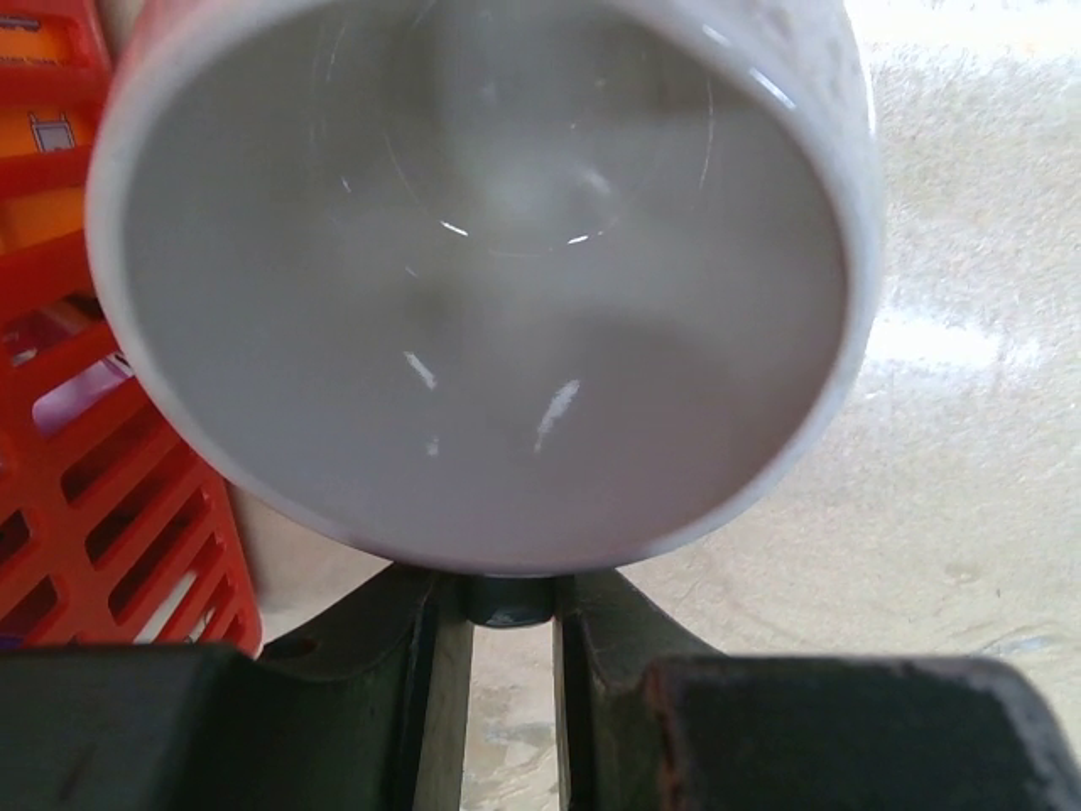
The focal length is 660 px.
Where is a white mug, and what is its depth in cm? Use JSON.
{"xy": [500, 286], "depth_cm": 13.6}
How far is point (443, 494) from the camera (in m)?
0.108
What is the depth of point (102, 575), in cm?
13.2
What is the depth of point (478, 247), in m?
0.139
